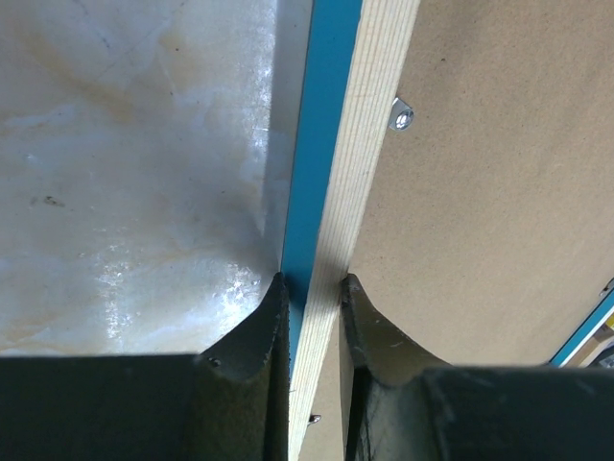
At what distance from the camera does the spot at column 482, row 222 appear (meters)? 0.184
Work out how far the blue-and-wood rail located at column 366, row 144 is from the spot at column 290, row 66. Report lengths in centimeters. 3.0
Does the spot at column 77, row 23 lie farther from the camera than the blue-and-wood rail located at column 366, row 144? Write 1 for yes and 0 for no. 0
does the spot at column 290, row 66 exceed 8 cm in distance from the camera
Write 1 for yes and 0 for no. 1
